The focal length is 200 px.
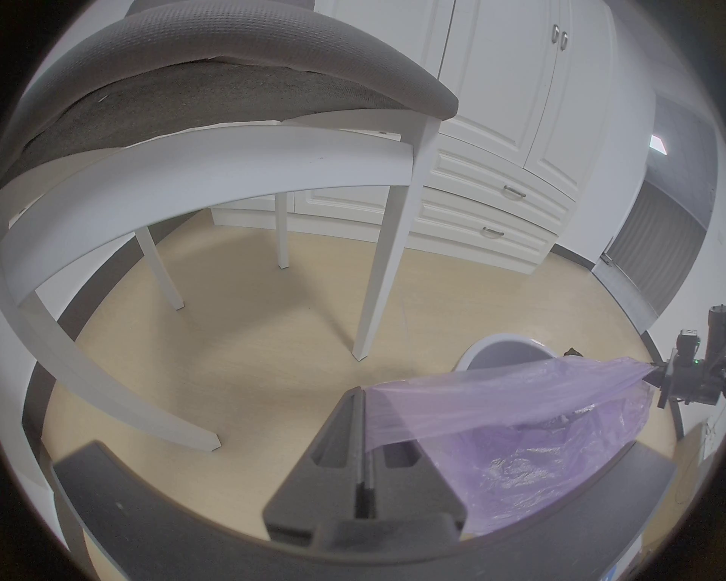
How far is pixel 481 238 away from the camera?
2.402 feet

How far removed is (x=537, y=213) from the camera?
614 mm

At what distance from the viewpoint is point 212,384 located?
0.301m

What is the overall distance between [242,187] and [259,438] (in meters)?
0.367

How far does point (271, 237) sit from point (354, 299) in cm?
43.8

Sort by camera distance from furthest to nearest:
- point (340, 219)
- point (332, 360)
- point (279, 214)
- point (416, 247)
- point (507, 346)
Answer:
point (416, 247) → point (340, 219) → point (279, 214) → point (332, 360) → point (507, 346)

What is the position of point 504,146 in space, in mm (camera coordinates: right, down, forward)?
(479, -491, 474)

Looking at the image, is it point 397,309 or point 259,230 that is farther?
point 259,230

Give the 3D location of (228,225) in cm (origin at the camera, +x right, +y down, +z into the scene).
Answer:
(-58.0, -28.5, 72.4)

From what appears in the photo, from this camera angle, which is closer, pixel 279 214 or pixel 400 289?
pixel 279 214

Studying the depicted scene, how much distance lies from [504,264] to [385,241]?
897 millimetres

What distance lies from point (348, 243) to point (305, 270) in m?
0.236

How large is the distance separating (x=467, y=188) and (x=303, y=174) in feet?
2.300

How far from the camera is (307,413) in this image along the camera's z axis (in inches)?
12.10

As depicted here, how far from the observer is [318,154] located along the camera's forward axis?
10.1 cm

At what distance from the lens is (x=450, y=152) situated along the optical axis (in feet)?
1.693

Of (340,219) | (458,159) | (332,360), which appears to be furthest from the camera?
(340,219)

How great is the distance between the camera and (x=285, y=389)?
0.332m

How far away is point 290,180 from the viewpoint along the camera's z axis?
0.325 ft

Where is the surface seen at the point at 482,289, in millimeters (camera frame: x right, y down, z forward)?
(456, -8, 678)

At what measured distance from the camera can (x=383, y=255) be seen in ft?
0.767

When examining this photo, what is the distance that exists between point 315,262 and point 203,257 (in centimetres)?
40.1

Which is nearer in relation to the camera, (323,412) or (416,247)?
(323,412)
